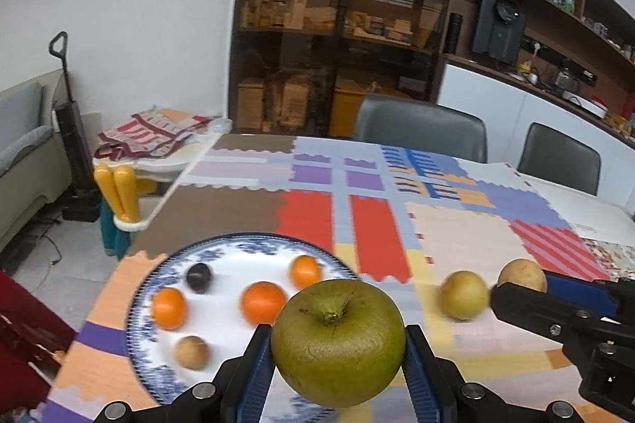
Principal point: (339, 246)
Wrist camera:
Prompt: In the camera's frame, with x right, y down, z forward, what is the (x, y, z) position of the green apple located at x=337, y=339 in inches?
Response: (0.0, 1.1, 3.8)

